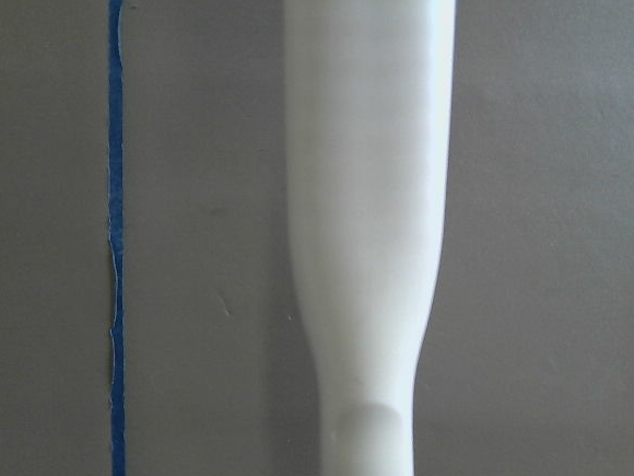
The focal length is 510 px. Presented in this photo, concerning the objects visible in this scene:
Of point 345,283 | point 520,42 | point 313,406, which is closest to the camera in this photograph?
point 345,283

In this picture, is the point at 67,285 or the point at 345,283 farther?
the point at 67,285

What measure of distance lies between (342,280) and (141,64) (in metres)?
0.28

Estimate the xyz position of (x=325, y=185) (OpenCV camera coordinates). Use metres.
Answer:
(0.002, -0.014, 0.131)

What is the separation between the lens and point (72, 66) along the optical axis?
1.119ft

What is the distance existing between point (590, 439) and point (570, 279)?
12.1 centimetres

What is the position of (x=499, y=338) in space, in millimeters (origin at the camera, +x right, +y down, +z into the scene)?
(130, 72, 360)

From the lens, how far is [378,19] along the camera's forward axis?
131 mm

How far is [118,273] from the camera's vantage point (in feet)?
1.17

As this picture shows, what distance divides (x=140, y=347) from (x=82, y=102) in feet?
0.57

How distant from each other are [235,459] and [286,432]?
0.142 feet

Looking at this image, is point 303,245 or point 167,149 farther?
point 167,149

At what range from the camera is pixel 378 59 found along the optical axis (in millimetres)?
130

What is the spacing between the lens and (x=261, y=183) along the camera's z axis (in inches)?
13.76

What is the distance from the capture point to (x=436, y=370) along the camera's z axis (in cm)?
36.3

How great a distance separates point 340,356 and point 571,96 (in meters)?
0.30

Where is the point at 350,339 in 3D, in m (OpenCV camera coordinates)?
(0.008, 0.026, 0.129)

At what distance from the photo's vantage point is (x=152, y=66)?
34.1cm

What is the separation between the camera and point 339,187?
13.0 centimetres

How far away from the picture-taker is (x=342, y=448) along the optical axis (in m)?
0.13

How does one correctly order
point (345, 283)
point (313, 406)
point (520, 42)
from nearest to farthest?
point (345, 283) → point (520, 42) → point (313, 406)

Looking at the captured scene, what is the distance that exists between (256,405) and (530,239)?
0.23m
